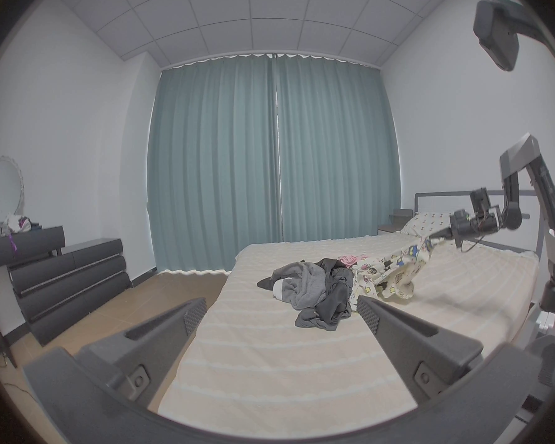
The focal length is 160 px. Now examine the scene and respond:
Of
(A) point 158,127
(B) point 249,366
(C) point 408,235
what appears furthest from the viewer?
(A) point 158,127

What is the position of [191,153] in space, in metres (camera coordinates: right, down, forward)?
(-1.016, -0.800, 1.677)

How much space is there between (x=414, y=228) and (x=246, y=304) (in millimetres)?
1707

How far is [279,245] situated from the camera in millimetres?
1439

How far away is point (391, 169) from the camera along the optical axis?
6.006 feet

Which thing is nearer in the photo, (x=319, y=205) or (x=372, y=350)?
(x=372, y=350)

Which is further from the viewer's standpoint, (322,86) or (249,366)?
(322,86)

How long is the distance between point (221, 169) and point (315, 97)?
1.455m

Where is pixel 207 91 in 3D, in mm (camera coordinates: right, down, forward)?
(-888, -1651, 1589)

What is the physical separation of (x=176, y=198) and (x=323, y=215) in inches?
69.16

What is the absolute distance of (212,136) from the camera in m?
1.667

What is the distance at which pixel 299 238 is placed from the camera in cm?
182.7

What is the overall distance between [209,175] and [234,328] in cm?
167.2

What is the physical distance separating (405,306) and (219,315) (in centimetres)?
65.0

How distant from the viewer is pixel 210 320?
470mm

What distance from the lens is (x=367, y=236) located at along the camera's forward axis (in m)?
1.541

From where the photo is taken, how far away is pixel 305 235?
1828 mm

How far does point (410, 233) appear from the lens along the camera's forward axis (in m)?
1.353

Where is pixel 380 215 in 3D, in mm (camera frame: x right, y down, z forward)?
(1339, -84, 1885)

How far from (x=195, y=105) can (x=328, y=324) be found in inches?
95.22

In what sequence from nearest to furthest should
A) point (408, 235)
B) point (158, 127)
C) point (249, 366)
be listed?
point (249, 366) → point (408, 235) → point (158, 127)

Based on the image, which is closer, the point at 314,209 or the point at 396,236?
the point at 396,236

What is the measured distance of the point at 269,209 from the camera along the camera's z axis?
1.773m
